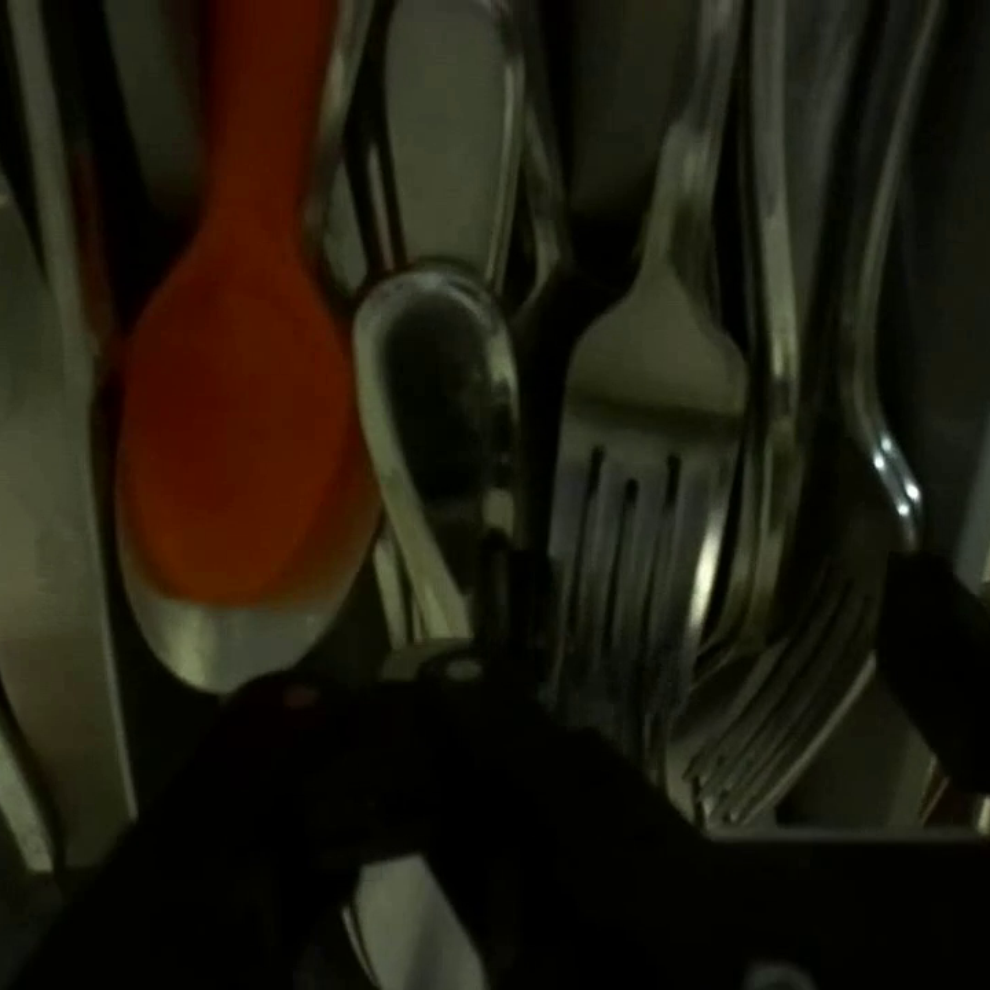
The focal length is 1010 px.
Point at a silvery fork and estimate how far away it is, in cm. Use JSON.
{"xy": [656, 366], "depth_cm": 15.8}
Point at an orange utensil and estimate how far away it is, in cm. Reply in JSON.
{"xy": [246, 503], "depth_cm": 15.1}
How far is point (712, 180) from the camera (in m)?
0.15
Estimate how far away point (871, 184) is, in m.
0.16
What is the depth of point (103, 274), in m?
0.14
